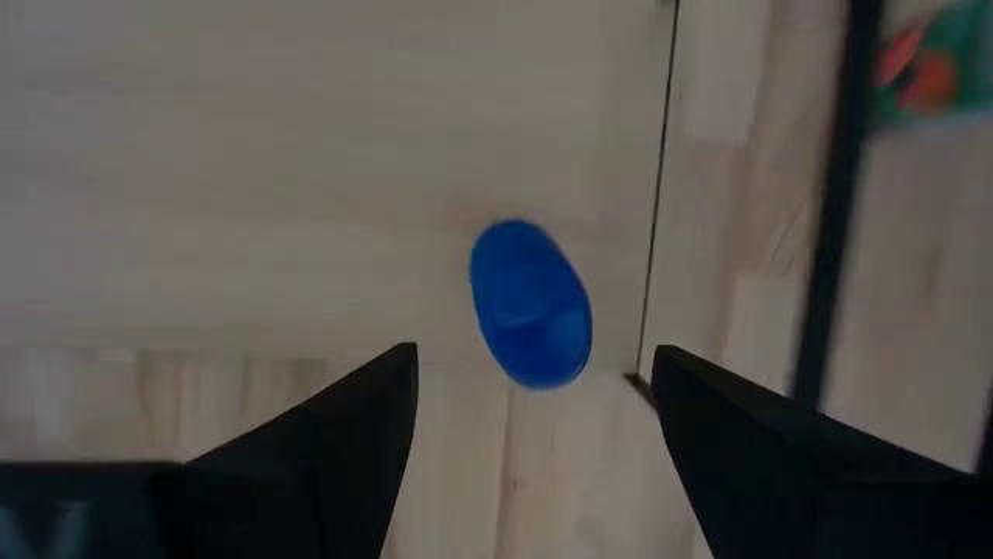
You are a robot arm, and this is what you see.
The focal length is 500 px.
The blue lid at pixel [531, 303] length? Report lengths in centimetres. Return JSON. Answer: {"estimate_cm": 6.5}
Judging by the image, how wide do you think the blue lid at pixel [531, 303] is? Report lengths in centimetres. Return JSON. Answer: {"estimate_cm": 4.1}
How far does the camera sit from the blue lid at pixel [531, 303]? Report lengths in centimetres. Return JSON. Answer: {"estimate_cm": 17.6}
